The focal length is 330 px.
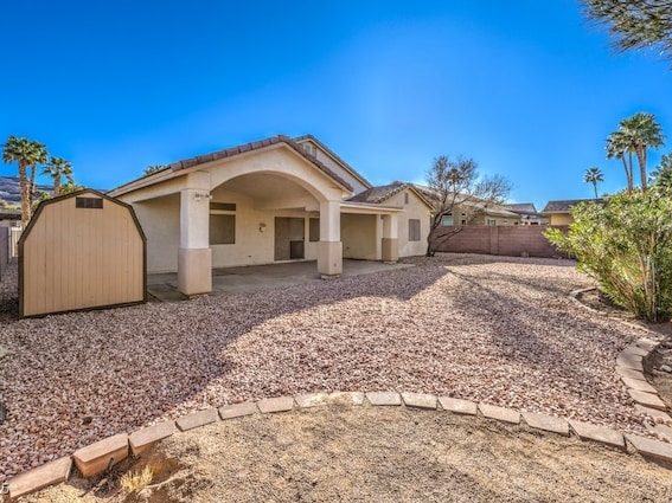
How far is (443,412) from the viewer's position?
3.09m

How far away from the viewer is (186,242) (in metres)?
7.90

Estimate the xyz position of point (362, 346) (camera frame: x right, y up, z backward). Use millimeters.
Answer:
(368, -1386, -4828)

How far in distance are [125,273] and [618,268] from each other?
10.3 meters

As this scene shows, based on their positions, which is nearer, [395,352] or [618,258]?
[395,352]

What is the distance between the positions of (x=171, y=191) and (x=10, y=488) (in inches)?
300

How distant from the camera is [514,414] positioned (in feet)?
10.1

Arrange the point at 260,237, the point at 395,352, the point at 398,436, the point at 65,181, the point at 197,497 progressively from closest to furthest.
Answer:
1. the point at 197,497
2. the point at 398,436
3. the point at 395,352
4. the point at 260,237
5. the point at 65,181

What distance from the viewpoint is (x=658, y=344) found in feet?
17.3

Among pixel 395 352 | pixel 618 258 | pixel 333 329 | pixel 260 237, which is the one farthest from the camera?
pixel 260 237

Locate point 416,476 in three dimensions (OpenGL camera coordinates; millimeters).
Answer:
(537, -1517, -2242)

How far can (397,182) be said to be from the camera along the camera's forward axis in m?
20.7

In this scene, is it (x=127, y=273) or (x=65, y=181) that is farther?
(x=65, y=181)

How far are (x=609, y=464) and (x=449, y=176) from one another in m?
18.4

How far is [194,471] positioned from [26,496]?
1025mm

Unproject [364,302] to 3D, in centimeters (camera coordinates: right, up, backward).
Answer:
(63, -117, -757)

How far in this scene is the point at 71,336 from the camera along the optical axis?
16.3ft

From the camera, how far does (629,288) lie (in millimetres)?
6785

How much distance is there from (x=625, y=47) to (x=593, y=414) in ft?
15.1

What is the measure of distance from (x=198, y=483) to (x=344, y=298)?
19.6 feet

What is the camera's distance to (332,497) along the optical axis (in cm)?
203

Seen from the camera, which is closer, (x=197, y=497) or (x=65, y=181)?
(x=197, y=497)

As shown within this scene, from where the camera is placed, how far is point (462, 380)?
3792mm
